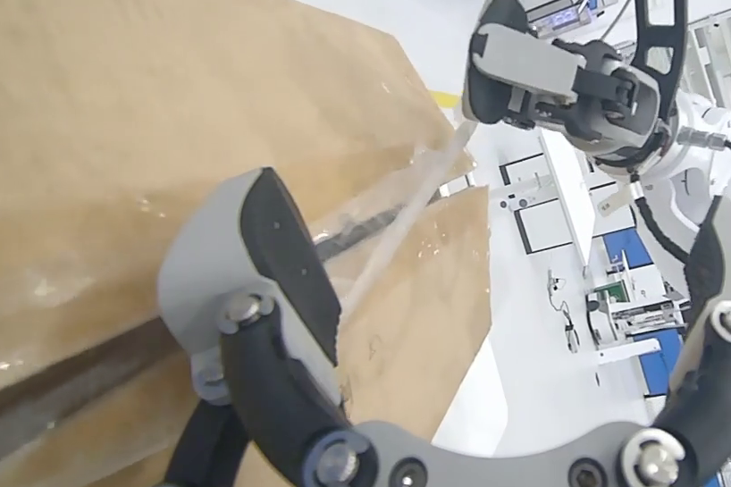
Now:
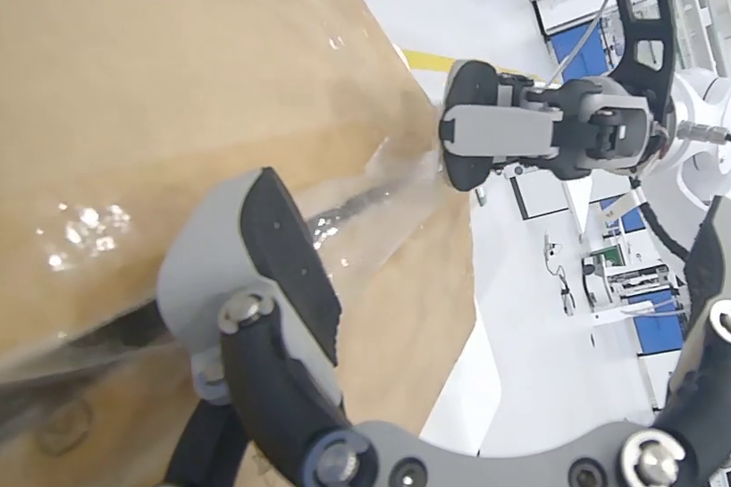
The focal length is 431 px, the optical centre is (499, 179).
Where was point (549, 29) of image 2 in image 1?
hidden
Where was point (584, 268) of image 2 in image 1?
[588, 304]
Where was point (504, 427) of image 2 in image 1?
hidden
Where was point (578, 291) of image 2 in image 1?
[582, 328]
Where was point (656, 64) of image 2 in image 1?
moved
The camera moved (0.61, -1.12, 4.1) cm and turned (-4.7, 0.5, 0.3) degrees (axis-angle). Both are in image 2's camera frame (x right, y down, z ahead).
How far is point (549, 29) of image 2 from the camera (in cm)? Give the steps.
In image 1: hidden, so can't triangulate
Estimated depth ≈ 617.5 cm
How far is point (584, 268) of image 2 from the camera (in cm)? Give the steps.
In image 1: (588, 304)
Lens distortion: small
Corrected for the turn = (588, 304) rotated by (4.7, -0.5, -0.3) degrees = (583, 266)
Disparity in y = 266 - 268 = -2 px, too small to triangulate
Estimated depth ≈ 484.8 cm
